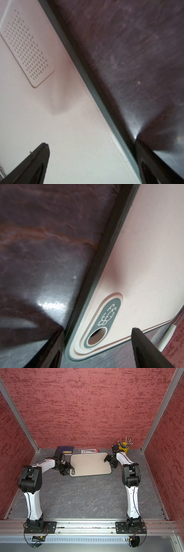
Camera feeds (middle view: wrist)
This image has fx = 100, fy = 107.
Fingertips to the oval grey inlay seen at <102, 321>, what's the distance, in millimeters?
20 mm in a straight line.
